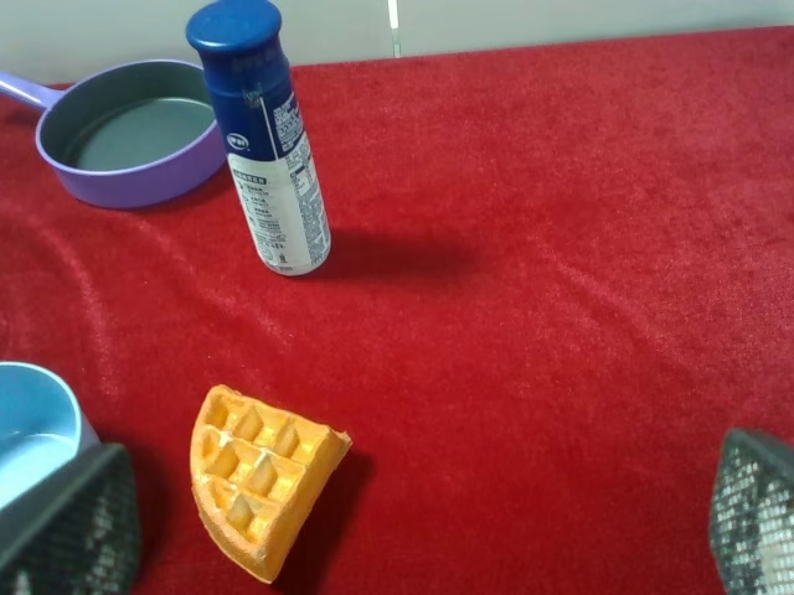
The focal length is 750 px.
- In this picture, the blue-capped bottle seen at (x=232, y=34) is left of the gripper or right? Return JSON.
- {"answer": "left"}
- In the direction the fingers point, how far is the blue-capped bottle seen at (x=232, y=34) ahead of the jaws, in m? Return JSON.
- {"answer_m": 0.298}
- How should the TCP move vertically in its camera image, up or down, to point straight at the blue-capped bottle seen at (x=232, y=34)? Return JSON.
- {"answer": "up"}
